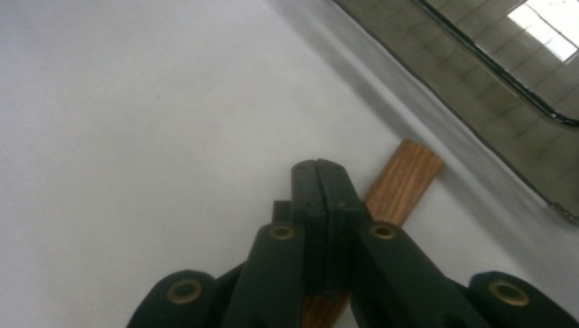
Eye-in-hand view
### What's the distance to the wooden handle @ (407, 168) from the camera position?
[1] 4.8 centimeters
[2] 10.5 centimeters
2

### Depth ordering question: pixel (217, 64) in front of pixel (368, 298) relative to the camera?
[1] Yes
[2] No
2

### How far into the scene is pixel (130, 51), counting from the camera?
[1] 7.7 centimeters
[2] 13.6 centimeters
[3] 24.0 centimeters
2

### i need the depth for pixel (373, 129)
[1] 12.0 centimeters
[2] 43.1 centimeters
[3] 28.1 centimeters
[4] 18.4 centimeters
1

